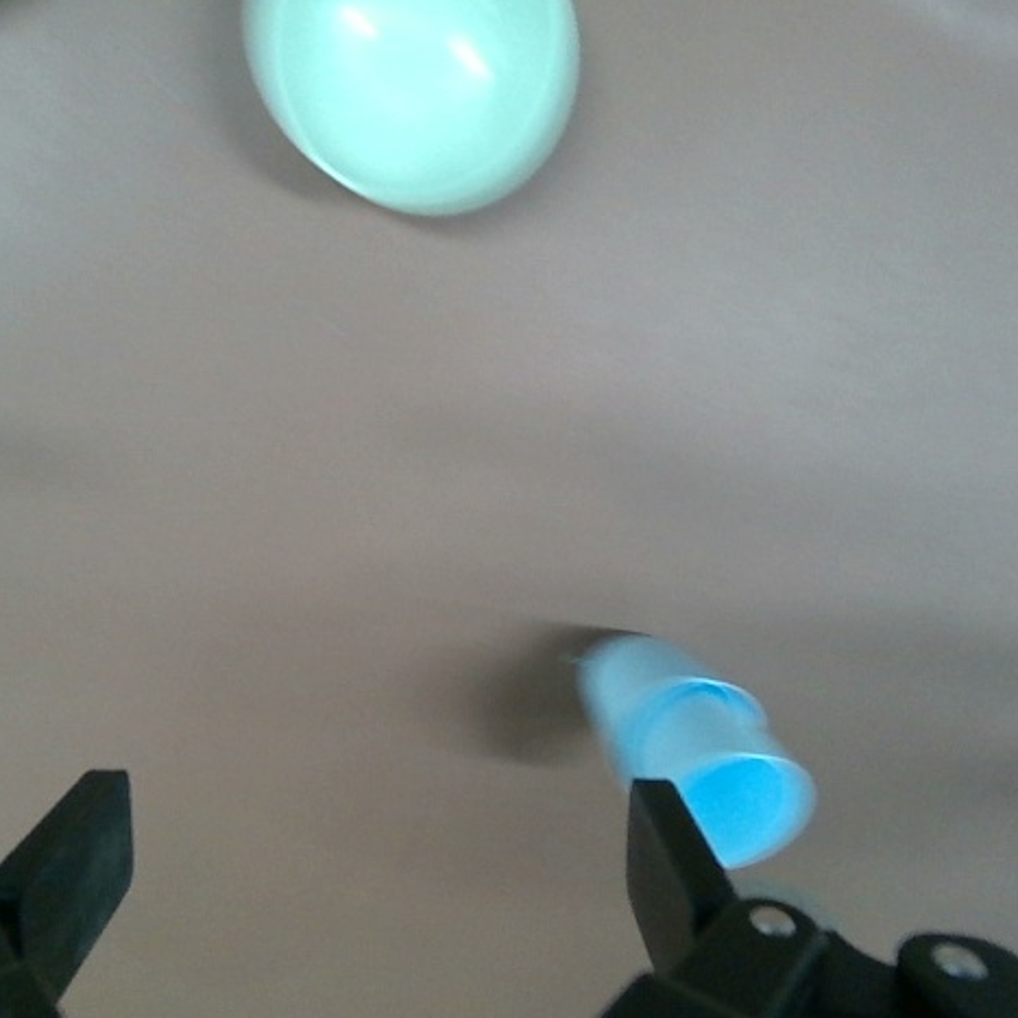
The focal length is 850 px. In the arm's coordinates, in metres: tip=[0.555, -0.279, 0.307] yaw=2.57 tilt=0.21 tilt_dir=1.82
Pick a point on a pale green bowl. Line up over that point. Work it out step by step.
Pale green bowl: at (410, 81)
Where the gripper would land: (326, 489)
Offset right in the picture ≈ 0.048 m
Offset up in the picture ≈ 0.203 m
Picture right, in the arm's axes = (cos(yaw), sin(yaw)) = (cos(2.57), sin(2.57)) = (-0.841, 0.541)
Picture up, in the arm's axes = (-sin(yaw), cos(yaw)) = (-0.541, -0.841)
Move = offset right * picture right + offset up * picture up = 0.048 * (-0.841, 0.541) + 0.203 * (-0.541, -0.841) = (-0.150, -0.145) m
Goal = tip + move = (0.555, -0.279) + (-0.150, -0.145) = (0.405, -0.424) m
Length of the move = sqrt((-0.150)^2 + (-0.145)^2) = 0.209 m
Lined up before the move (within 0.02 m)? 0.209 >= 0.02, so no
